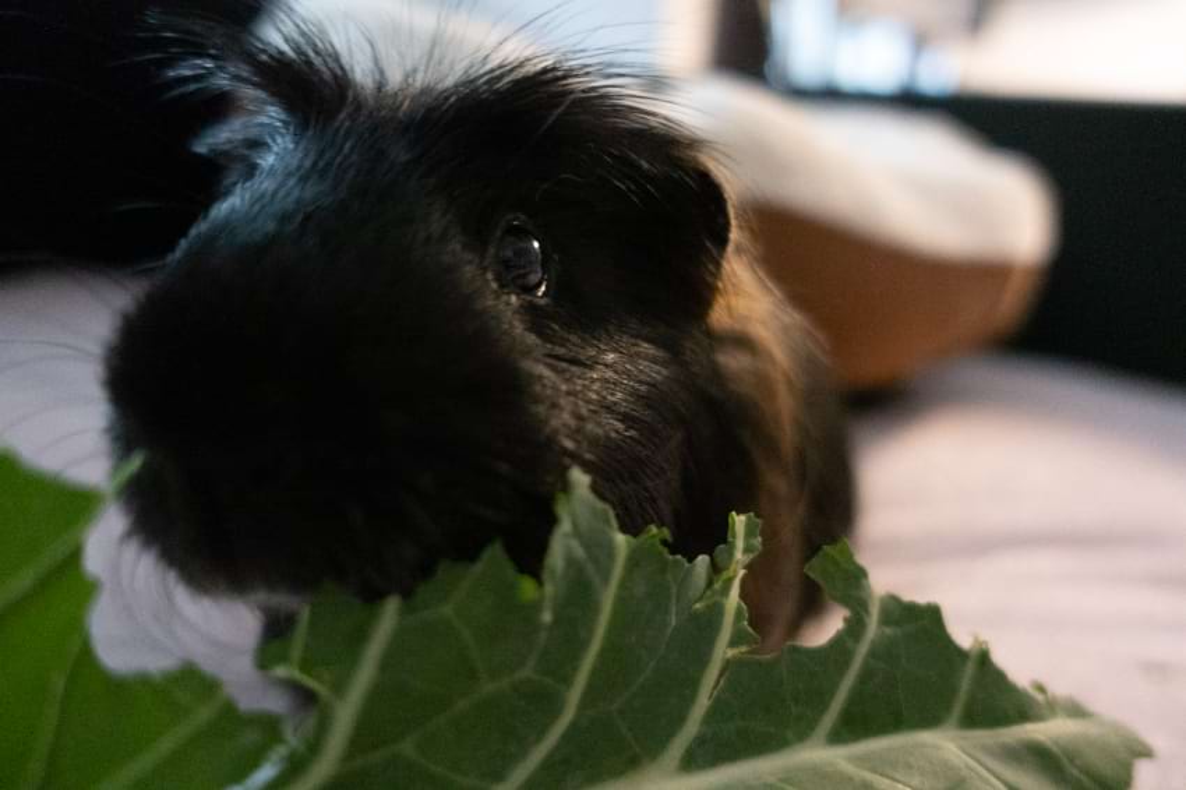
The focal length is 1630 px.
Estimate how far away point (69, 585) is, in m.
0.232
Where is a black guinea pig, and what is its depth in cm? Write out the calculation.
Location: (458, 332)
Edges: (145, 293), (826, 383)
Span in the image = √((826 - 145)² + (383 - 293)²) = 687 px
True span ≈ 12.0 cm
Distance = focal length · true span / span in the image = 1630 · 12.0 / 687 = 28.5 cm
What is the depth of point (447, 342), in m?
0.261
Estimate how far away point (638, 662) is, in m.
0.250
